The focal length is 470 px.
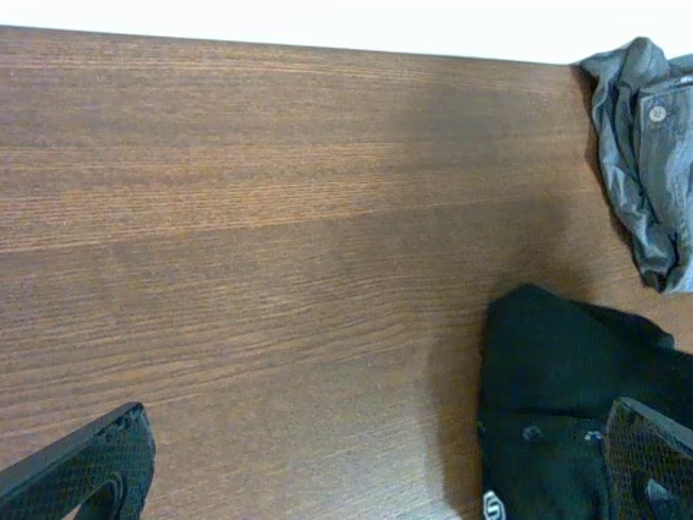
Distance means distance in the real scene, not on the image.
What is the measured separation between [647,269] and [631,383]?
6.25 inches

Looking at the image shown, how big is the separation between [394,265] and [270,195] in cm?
10.9

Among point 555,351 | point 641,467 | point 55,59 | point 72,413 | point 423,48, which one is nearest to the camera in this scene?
point 641,467

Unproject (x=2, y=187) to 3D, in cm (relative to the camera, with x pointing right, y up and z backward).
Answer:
(-20.5, 4.4, -29.5)

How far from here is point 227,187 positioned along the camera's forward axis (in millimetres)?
342

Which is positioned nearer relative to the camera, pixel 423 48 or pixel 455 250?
pixel 455 250

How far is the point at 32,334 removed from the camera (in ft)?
0.93

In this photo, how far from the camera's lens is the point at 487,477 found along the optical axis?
350 millimetres

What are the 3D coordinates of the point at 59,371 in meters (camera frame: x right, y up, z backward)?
(-0.166, -0.065, -0.284)

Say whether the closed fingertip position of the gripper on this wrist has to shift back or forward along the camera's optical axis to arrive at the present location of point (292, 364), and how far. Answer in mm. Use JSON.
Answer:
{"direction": "forward", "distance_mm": 234}

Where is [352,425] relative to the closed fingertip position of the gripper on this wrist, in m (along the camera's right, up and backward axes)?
(-0.001, -0.084, -0.238)

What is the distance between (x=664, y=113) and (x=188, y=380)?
50.1cm

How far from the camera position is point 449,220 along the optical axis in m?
0.40

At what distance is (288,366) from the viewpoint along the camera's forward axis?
1.075ft

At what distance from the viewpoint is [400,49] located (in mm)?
419

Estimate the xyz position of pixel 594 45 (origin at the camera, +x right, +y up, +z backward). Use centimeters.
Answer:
(26.2, 22.7, -47.4)

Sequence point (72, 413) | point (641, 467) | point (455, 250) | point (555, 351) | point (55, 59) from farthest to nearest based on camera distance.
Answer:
point (455, 250), point (555, 351), point (55, 59), point (72, 413), point (641, 467)

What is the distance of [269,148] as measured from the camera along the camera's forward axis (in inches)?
14.12

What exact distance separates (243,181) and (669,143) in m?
0.42

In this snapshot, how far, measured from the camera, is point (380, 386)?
13.64 inches

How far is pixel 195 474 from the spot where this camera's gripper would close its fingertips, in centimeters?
24.3

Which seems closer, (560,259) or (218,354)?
(218,354)

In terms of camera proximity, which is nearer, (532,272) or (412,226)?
(412,226)

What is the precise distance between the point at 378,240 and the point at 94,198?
19.8cm

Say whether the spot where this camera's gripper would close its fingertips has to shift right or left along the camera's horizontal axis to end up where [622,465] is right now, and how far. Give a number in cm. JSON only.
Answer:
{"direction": "right", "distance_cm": 4.6}

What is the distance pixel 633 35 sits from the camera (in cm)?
46.5
